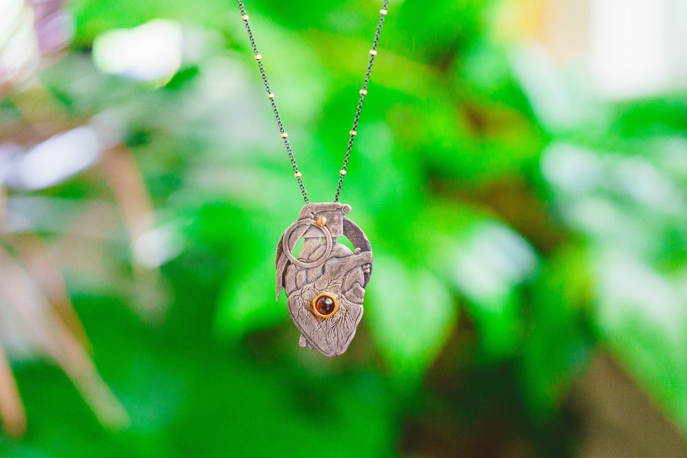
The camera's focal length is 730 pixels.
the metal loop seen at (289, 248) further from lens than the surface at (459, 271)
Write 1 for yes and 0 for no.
0

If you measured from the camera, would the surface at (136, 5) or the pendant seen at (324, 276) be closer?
pendant seen at (324, 276)

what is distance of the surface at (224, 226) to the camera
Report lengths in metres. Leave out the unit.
0.336

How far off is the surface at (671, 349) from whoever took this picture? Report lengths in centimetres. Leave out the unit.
33.5

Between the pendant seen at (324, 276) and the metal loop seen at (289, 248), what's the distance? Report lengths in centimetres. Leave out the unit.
1.4

